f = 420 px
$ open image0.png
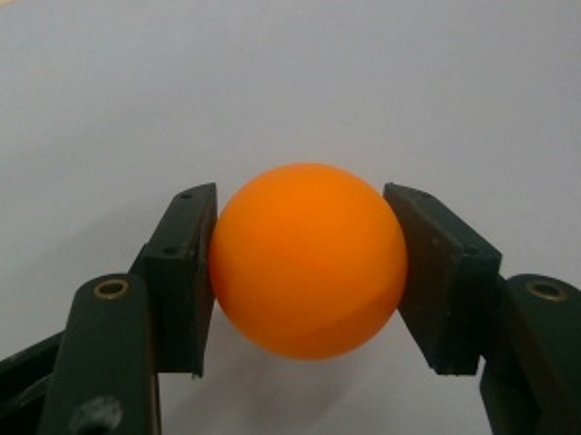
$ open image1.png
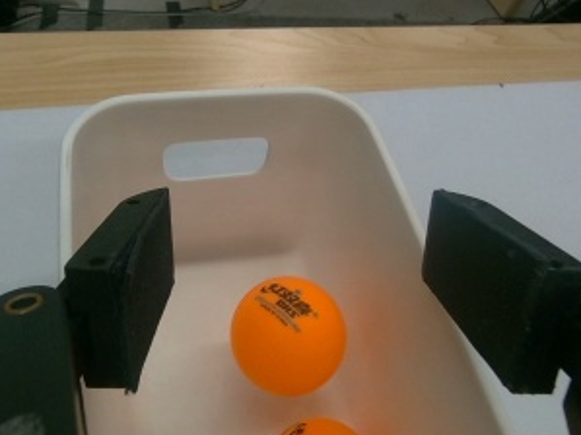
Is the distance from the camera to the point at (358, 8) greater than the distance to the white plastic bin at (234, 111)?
Yes
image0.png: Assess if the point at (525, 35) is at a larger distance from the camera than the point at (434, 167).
Yes
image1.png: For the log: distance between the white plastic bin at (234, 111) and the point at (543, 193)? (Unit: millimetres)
My estimate is 226 mm.
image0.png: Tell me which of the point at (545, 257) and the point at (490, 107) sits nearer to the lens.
I'd say the point at (545, 257).
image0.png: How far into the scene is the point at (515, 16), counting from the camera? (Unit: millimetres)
Depth: 216 mm.
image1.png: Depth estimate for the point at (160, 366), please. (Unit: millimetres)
About 180 mm.
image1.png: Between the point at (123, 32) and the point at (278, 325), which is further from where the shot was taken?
The point at (123, 32) is more distant.
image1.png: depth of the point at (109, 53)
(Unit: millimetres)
314 mm.
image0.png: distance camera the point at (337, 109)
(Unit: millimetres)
Roughly 171 mm from the viewpoint.
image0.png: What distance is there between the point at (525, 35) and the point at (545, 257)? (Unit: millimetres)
118 mm or so.
